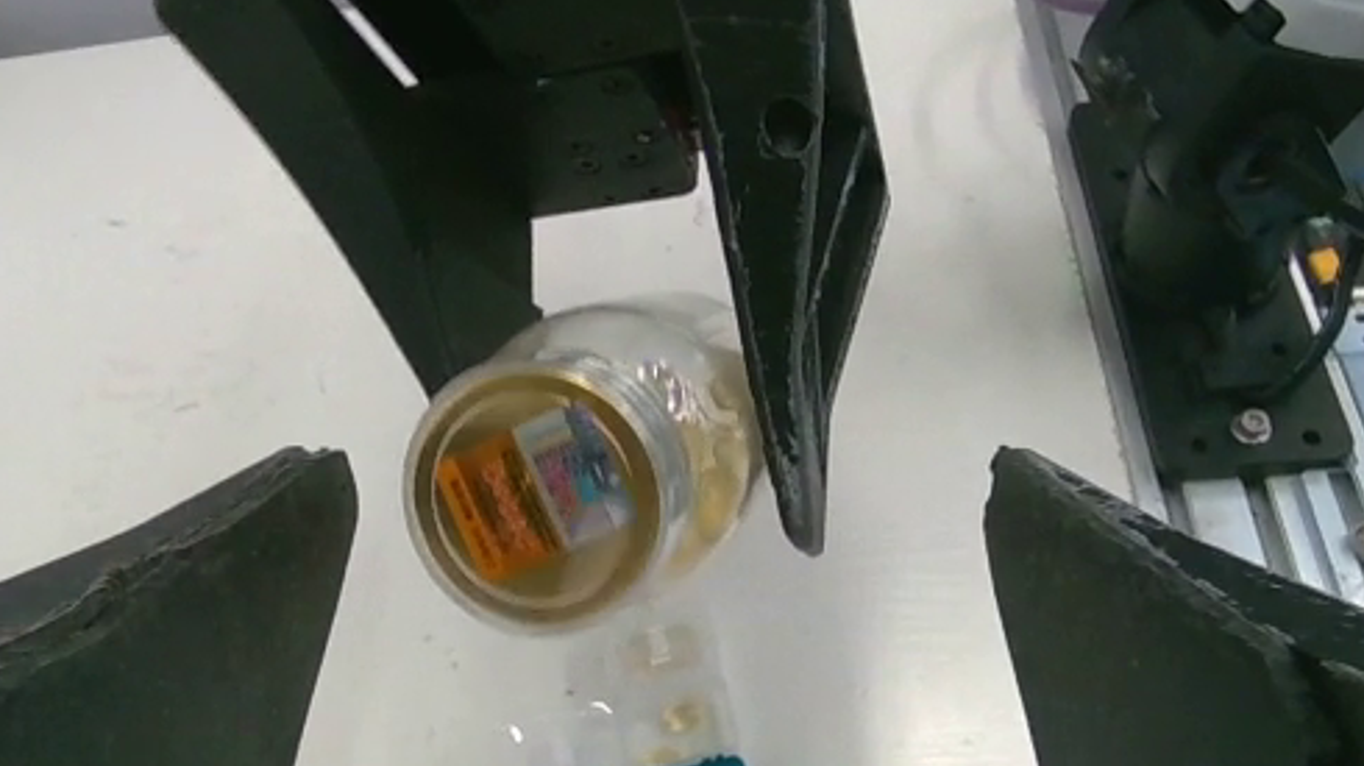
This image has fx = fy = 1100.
**From the camera, how far is the lid at 533,486?**
0.151 m

**will need to grip the lid at 533,486, how wide is it**
0.037 m

**The bottle at 583,466 is how far from the camera?**
0.150 m

